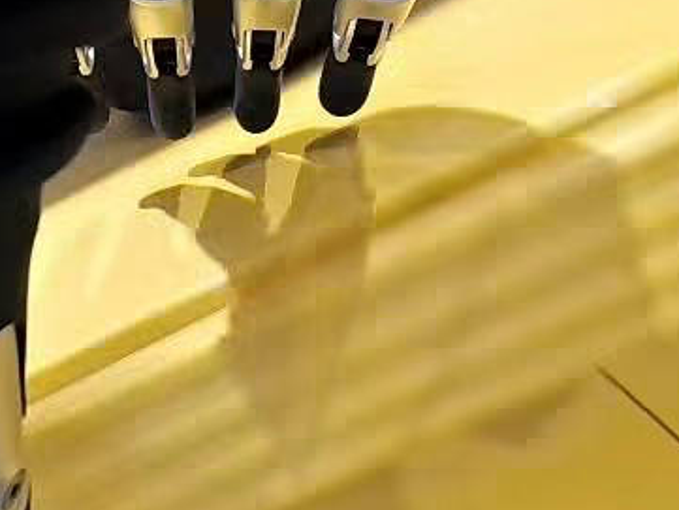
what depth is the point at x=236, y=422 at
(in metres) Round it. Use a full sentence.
The estimated depth of the point at x=236, y=422 from the camera is 0.14 m.

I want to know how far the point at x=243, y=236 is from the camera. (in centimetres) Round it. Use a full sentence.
The distance from the camera to the point at x=243, y=236 is 14 cm.

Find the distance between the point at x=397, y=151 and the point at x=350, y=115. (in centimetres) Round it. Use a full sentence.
Measured in 3D, the distance from the point at x=397, y=151 to the point at x=350, y=115 is 2 cm.

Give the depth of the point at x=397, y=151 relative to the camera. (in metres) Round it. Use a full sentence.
Looking through the camera, the point at x=397, y=151 is about 0.15 m away.

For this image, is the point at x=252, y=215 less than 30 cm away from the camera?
yes

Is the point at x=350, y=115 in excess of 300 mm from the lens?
no

